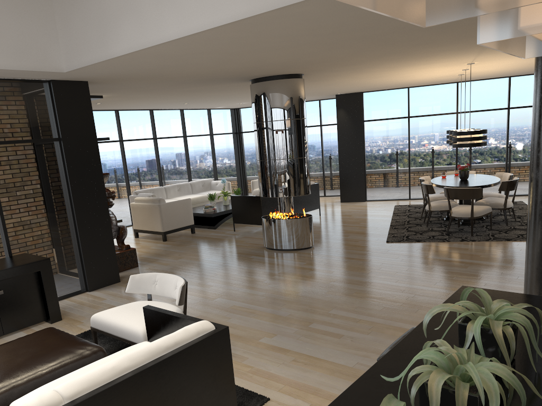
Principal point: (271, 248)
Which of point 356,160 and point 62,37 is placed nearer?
point 62,37

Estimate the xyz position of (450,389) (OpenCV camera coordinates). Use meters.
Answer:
(0.44, 0.35, 1.14)

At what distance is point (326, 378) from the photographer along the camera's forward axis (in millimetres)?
3616

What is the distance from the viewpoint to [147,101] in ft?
31.2

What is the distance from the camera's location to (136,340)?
377 cm

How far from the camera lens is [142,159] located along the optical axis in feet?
37.9

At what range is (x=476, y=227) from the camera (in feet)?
26.7

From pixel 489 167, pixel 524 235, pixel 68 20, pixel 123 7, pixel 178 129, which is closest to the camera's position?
pixel 123 7

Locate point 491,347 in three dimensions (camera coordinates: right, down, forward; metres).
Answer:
(0.69, 0.31, 1.47)

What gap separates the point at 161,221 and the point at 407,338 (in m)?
7.87

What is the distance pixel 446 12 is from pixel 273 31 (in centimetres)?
349

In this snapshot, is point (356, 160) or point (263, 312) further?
point (356, 160)

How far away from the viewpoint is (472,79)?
10619 millimetres

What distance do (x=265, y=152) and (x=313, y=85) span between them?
95.5 inches

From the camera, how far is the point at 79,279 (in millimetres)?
6306

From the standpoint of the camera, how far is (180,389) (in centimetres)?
259

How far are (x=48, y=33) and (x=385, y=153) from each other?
856 cm

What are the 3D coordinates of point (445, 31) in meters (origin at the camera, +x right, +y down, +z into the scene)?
(1.76, -2.18, 4.70)

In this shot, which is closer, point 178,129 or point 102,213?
point 102,213

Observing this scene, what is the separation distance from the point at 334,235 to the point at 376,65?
300 cm

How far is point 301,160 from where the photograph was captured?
733 cm

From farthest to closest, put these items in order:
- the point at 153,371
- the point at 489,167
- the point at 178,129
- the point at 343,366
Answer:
the point at 178,129 → the point at 489,167 → the point at 343,366 → the point at 153,371

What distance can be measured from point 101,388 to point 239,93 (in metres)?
8.04
